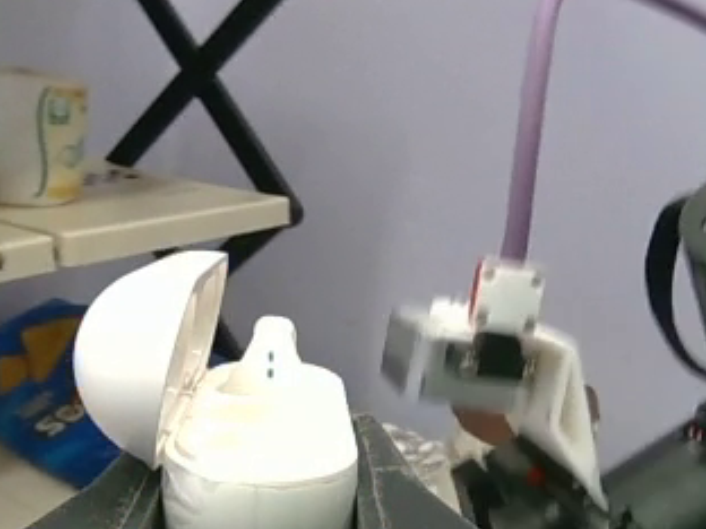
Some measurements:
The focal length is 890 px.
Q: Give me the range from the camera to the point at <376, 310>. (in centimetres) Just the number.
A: 92.1
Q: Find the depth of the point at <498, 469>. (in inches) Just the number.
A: 11.5
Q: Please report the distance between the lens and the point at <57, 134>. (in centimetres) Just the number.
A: 65.1
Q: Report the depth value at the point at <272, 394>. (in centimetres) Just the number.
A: 11.6
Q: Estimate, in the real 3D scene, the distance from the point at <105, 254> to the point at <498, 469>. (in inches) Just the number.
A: 14.5
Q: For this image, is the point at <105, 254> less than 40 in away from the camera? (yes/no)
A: Yes
